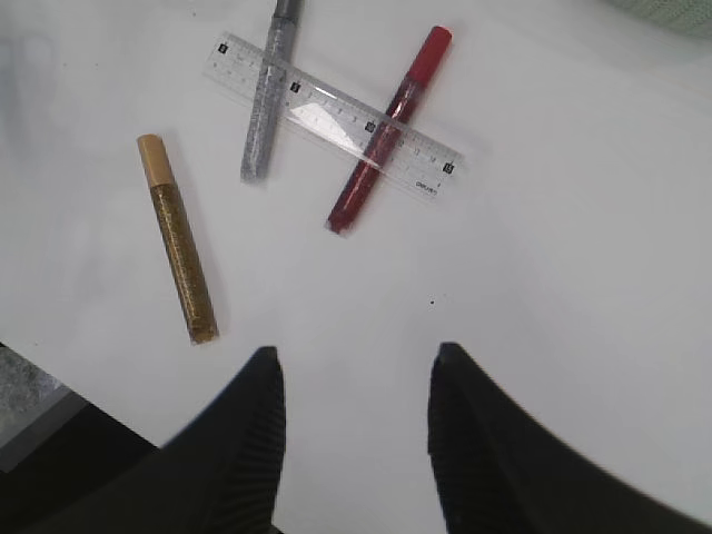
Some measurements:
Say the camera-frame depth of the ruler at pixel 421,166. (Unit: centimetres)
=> 30.4 centimetres
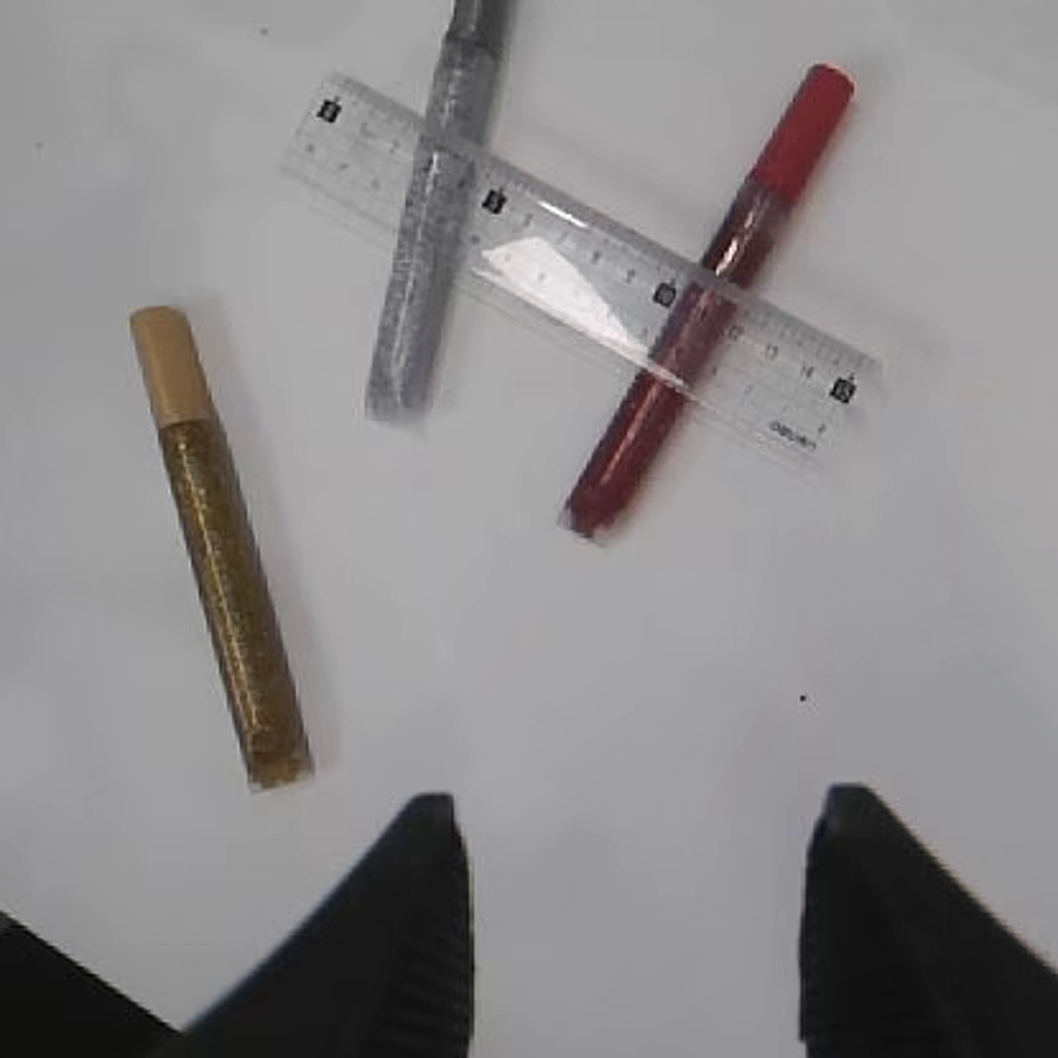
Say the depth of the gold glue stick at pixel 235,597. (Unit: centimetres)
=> 32.4 centimetres
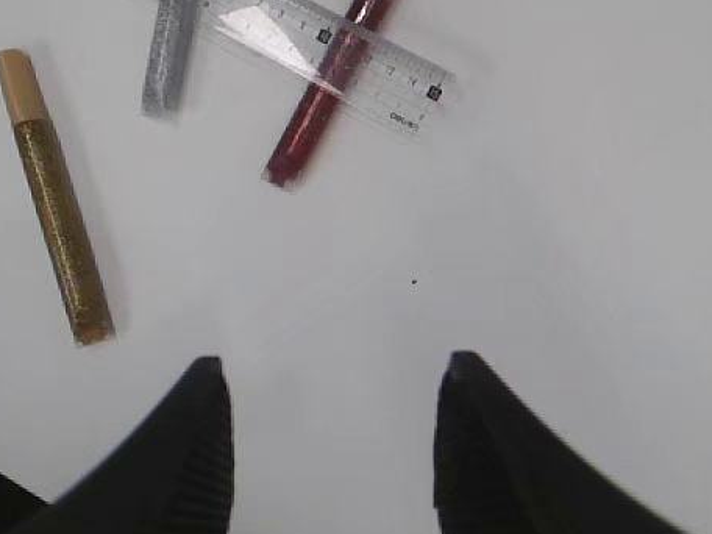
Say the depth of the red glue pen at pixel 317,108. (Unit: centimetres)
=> 30.9 centimetres
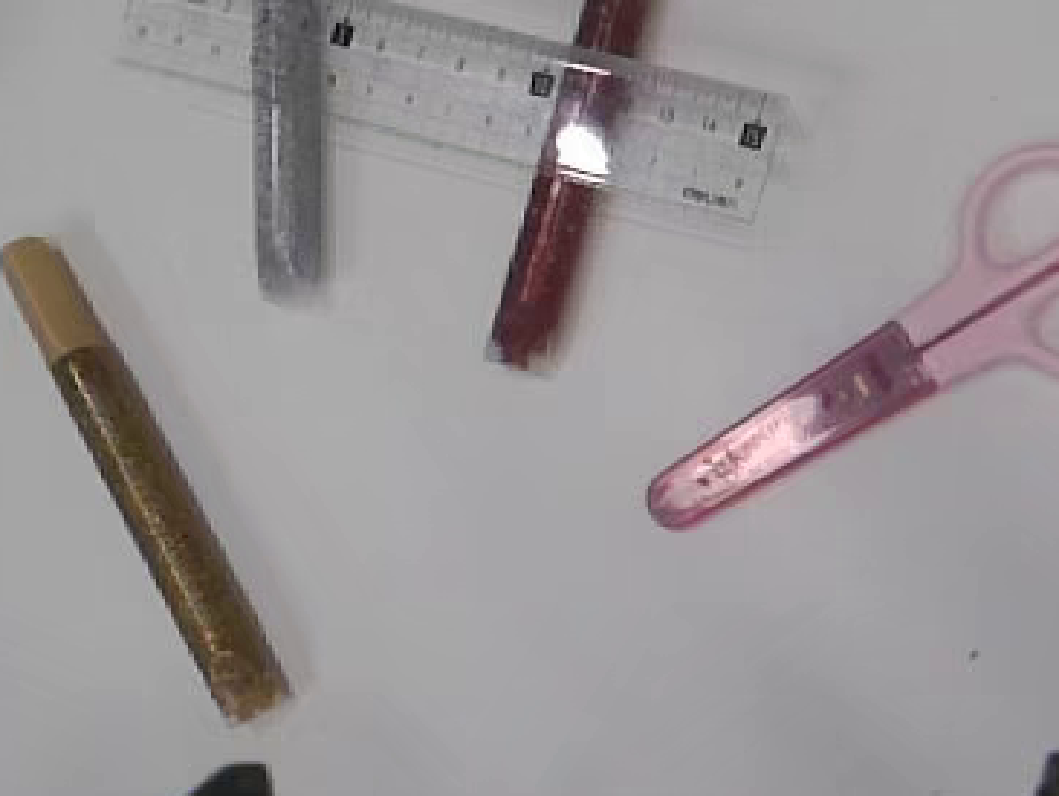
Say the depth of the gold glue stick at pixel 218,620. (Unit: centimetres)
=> 33.4 centimetres
